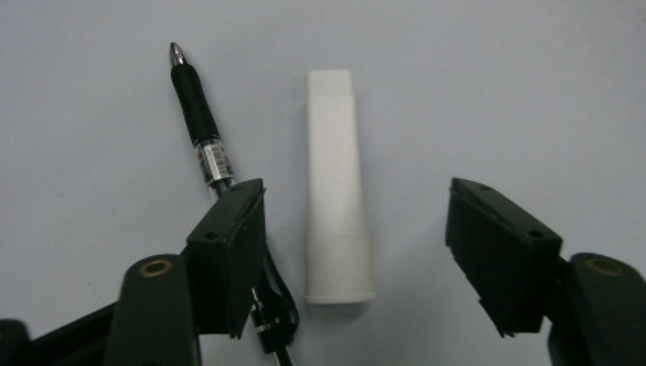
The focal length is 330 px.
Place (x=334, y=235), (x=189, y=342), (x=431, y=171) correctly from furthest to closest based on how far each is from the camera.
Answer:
(x=431, y=171) → (x=334, y=235) → (x=189, y=342)

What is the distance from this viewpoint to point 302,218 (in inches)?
5.41

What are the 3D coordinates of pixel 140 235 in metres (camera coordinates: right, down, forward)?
(-0.075, 0.022, 0.136)

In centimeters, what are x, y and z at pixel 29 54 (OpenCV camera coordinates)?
(-14.5, -6.4, 16.2)

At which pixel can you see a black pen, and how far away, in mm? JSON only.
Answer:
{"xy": [197, 121], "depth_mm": 138}

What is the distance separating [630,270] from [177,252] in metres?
0.14

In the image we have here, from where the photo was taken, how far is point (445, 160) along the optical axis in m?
0.14

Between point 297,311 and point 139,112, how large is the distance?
0.374 feet

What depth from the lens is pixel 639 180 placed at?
0.14 m

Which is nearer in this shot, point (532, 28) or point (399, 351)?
point (399, 351)

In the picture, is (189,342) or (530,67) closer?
(189,342)

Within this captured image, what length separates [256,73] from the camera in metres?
0.16

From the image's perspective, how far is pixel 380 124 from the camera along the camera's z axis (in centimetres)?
14.9

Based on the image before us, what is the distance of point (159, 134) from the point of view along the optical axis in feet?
0.49

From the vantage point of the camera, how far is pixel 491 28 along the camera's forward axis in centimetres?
16.2

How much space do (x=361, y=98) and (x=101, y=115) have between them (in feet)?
0.40

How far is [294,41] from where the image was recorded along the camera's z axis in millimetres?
162

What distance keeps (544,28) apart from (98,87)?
21.8cm
